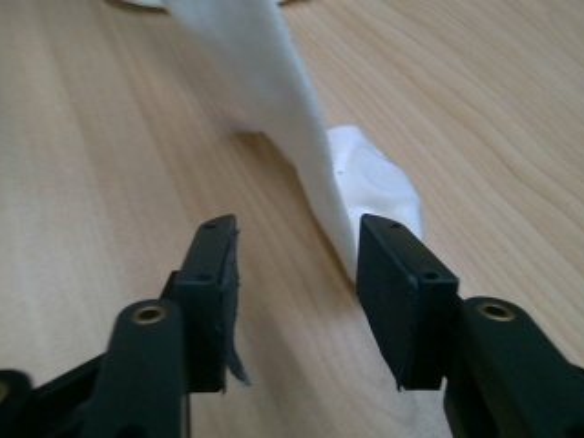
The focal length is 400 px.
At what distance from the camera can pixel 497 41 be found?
0.799ft

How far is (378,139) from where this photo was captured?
7.32 inches

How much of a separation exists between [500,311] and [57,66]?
201 millimetres

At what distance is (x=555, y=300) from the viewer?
159 millimetres

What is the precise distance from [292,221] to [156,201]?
5.4 centimetres

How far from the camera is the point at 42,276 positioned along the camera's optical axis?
128mm

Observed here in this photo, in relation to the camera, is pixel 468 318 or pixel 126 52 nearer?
pixel 468 318

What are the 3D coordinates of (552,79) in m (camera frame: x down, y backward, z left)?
(-0.079, -0.233, -0.146)

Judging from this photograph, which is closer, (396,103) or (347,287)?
(347,287)

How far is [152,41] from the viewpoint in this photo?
0.196 metres

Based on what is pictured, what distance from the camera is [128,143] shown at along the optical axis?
0.162 m

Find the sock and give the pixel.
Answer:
(291, 117)

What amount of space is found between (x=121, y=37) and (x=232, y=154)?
0.304ft

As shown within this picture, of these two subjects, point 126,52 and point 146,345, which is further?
point 126,52

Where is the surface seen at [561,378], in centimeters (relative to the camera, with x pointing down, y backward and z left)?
(2.2, -5.6, -3.6)

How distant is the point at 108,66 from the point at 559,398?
0.202 m

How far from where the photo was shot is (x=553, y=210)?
0.182 m

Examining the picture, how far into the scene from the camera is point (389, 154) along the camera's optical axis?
7.19 inches
